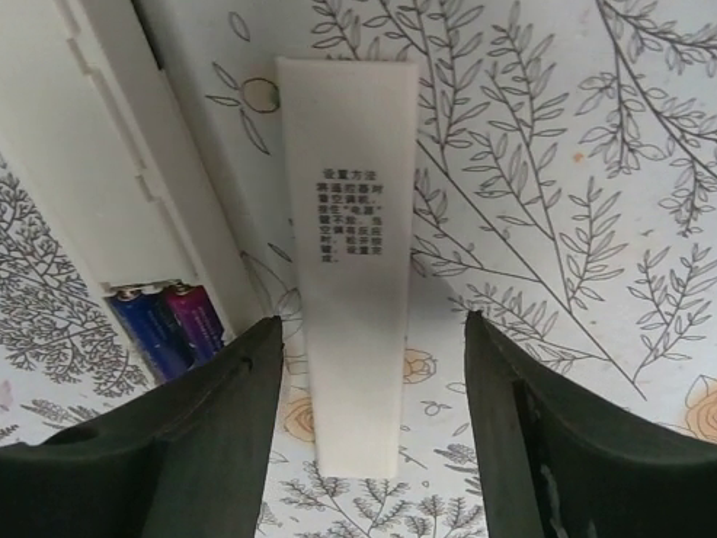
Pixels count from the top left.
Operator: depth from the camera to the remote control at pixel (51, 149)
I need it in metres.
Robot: about 0.107 metres
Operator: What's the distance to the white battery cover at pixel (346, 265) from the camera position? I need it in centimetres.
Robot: about 14.9 centimetres
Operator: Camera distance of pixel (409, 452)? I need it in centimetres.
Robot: about 20.3 centimetres
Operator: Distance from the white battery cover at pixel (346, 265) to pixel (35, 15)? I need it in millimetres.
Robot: about 85 millimetres
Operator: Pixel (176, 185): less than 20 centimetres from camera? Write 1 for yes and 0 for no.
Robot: 1
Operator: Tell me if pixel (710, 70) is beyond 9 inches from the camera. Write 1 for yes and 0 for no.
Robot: 0
